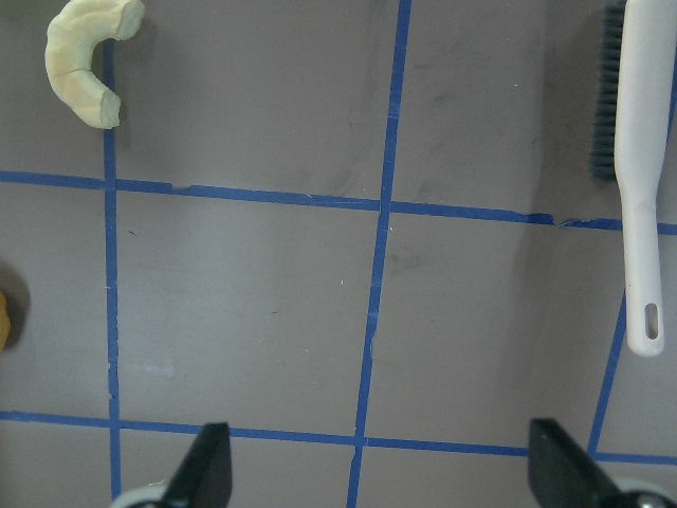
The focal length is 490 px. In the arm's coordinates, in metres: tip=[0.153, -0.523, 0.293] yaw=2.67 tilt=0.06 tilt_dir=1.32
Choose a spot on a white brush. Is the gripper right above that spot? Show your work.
White brush: at (640, 159)
Where the gripper would land: (351, 265)
Gap right in the picture ≈ 0.223 m
Gap up in the picture ≈ 0.088 m
Picture right, in the arm's axes = (cos(yaw), sin(yaw)) = (cos(2.67), sin(2.67)) = (-0.891, 0.454)
Picture up, in the arm's axes = (-sin(yaw), cos(yaw)) = (-0.454, -0.891)
Move = gap right × picture right + gap up × picture up = 0.223 × (-0.891, 0.454) + 0.088 × (-0.454, -0.891) = (-0.239, 0.023) m
New position = tip + move = (0.153, -0.523) + (-0.239, 0.023) = (-0.086, -0.500) m
Distance to move = √((-0.239)² + 0.023²) = 0.240 m
Lined up (within 0.02 m)? 0.240 ≥ 0.02, so no
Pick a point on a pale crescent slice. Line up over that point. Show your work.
Pale crescent slice: at (88, 58)
Where the gripper would land: (351, 265)
Gap right in the picture ≈ -0.207 m
Gap up in the picture ≈ 0.179 m
Picture right, in the arm's axes = (cos(yaw), sin(yaw)) = (cos(2.67), sin(2.67)) = (-0.891, 0.454)
Picture up, in the arm's axes = (-sin(yaw), cos(yaw)) = (-0.454, -0.891)
Move = gap right × picture right + gap up × picture up = -0.207 × (-0.891, 0.454) + 0.179 × (-0.454, -0.891) = (0.103, -0.253) m
New position = tip + move = (0.153, -0.523) + (0.103, -0.253) = (0.256, -0.776) m
Distance to move = √(0.103² + (-0.253)²) = 0.273 m
Lined up already (within 0.02 m)? 0.273 ≥ 0.02, so no
